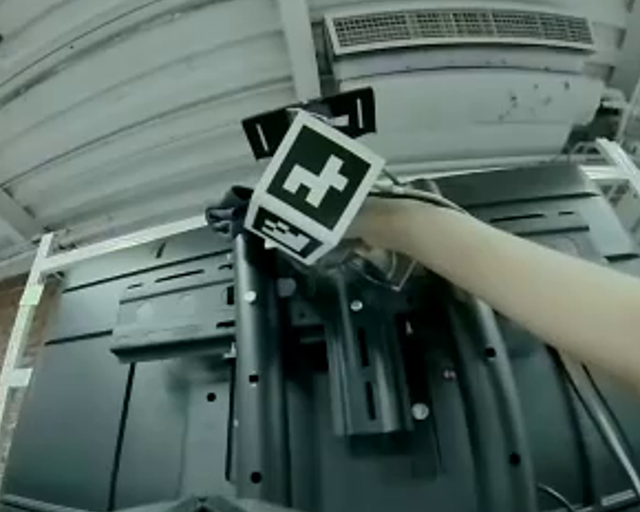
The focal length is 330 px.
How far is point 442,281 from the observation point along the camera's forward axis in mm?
353

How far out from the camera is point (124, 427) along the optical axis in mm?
379

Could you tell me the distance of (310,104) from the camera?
2.091 ft

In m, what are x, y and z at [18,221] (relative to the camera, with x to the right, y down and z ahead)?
(-2.014, -0.362, 1.725)

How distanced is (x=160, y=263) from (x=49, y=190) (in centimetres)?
189.1

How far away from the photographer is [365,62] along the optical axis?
1407mm

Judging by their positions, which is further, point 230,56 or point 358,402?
point 230,56

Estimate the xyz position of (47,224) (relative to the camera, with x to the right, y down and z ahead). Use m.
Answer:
(-1.927, -0.342, 1.932)

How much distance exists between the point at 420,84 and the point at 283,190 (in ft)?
4.991

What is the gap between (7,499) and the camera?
28.4 cm

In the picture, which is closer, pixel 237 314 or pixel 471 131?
pixel 237 314

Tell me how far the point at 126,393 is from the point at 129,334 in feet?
0.368

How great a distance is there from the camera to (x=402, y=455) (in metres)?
0.321

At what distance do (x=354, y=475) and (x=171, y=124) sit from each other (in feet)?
6.074

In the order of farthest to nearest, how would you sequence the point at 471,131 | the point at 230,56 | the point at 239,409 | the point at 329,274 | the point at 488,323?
the point at 471,131
the point at 230,56
the point at 329,274
the point at 488,323
the point at 239,409

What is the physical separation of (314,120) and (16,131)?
2.120 metres

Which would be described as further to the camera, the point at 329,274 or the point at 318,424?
the point at 329,274

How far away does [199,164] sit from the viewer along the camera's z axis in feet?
6.234

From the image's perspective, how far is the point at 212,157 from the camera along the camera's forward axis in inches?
74.26

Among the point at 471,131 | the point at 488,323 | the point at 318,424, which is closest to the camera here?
the point at 488,323

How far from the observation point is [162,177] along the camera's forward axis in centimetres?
190.8

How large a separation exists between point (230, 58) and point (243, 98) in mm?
212

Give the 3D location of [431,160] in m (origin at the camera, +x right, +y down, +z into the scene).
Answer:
(0.566, -0.482, 1.786)
